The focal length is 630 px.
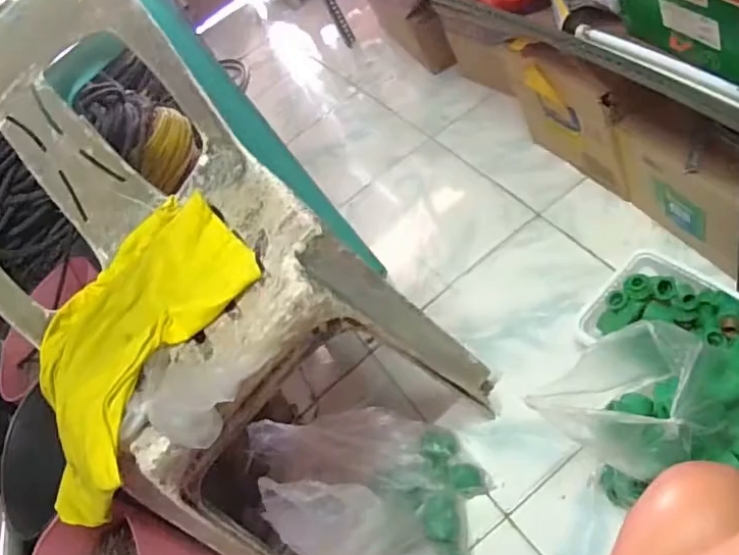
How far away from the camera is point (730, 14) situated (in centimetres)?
59.3

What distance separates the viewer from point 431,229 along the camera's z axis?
1.340 meters

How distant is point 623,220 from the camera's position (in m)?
1.080

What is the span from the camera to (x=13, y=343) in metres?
1.165

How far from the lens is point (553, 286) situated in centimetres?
108.5

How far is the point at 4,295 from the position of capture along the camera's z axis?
77.3cm

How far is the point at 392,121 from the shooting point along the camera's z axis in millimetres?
1755

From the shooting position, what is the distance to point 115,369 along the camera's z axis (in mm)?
696

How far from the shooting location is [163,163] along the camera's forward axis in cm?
156.7

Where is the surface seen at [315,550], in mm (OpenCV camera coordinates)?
(-77, 309, 685)
